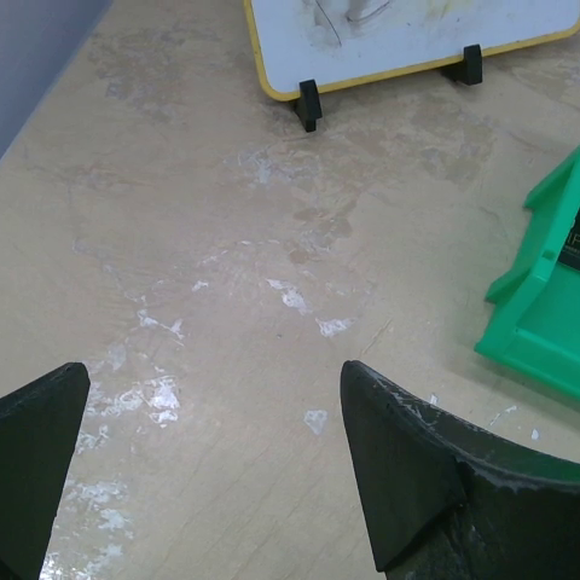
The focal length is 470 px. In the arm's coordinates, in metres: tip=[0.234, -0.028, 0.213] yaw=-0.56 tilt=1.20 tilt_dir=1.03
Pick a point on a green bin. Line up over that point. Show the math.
Green bin: pixel (552, 329)
Where the gripper would land: (236, 431)
Error right in the picture: about 0.236 m
Error up in the picture: about 0.069 m
Picture right, in the arm's axes = (cos(yaw), sin(yaw)) = (cos(-0.56), sin(-0.56)) = (0.847, -0.531)
Picture up, in the arm's axes = (-sin(yaw), cos(yaw)) = (0.531, 0.847)
Move = error right * picture right + error up * picture up = 0.236 * (0.847, -0.531) + 0.069 * (0.531, 0.847) = (0.237, -0.067) m
Goal = tip + move = (0.234, -0.028) + (0.237, -0.067) = (0.471, -0.095) m
Distance to move = sqrt(0.237^2 + (-0.067)^2) = 0.246 m
Lined up already (within 0.02 m)? 0.246 >= 0.02, so no
